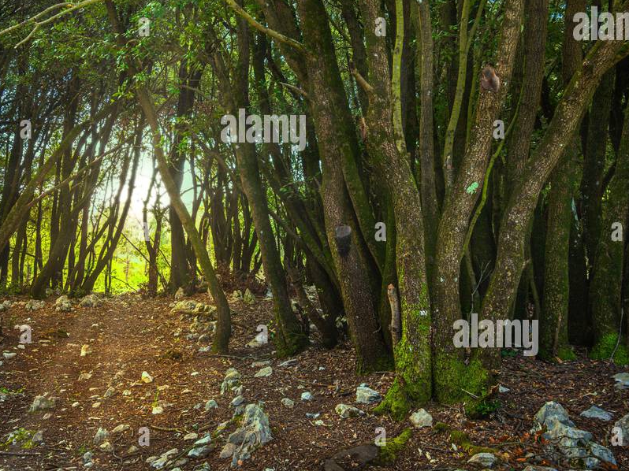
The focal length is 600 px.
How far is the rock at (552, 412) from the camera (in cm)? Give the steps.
Edges: (534, 417), (569, 416)
Physical size: about 27.3 cm
Size in the image = sqrt((569 - 534)^2 + (417 - 416)^2) = 35 px
Distance from the camera = focal length * physical size / size in the image = 600 * 27.3 / 35 = 468.0 cm
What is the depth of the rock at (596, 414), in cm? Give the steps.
Edges: (580, 412), (612, 418)
Physical size: about 26.7 cm
Size in the image = sqrt((612 - 580)^2 + (418 - 412)^2) = 33 px
Distance from the camera = focal length * physical size / size in the image = 600 * 26.7 / 33 = 485.5 cm
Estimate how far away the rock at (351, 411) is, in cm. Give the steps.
Edges: (334, 407), (364, 413)
Physical size: about 26.8 cm
Size in the image = sqrt((364 - 334)^2 + (413 - 407)^2) = 31 px
Distance from the camera = focal length * physical size / size in the image = 600 * 26.8 / 31 = 518.7 cm
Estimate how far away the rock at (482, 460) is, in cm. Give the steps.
Edges: (468, 459), (498, 460)
Physical size: about 21.5 cm
Size in the image = sqrt((498 - 468)^2 + (460 - 459)^2) = 30 px
Distance from the camera = focal length * physical size / size in the image = 600 * 21.5 / 30 = 430.0 cm
